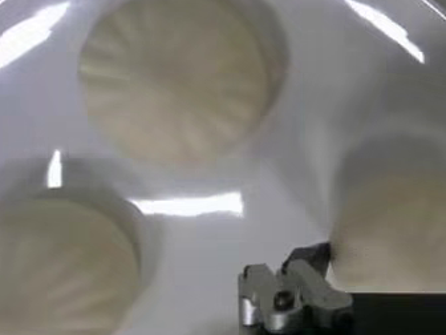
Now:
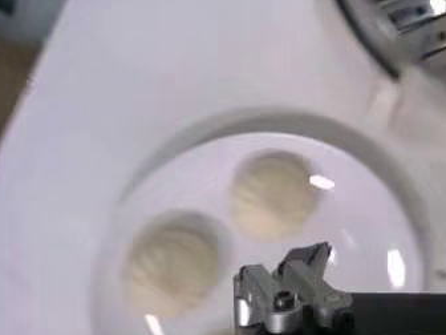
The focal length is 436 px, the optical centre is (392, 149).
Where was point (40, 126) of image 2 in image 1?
out of view
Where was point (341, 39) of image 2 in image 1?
out of view
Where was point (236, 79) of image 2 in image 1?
out of view
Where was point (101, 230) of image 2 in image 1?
out of view
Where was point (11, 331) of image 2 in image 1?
out of view
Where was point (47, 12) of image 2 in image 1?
out of view
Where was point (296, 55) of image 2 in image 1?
out of view
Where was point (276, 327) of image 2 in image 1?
on the gripper
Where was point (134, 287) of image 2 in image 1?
out of view
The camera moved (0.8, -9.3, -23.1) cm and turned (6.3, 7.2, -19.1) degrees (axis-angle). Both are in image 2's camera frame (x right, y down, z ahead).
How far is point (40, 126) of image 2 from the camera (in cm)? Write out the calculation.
Same point in image 1: out of view, so can't triangulate
Depth ≈ 39.4 cm
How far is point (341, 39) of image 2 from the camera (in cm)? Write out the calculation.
Same point in image 1: out of view, so can't triangulate
Depth ≈ 45.5 cm
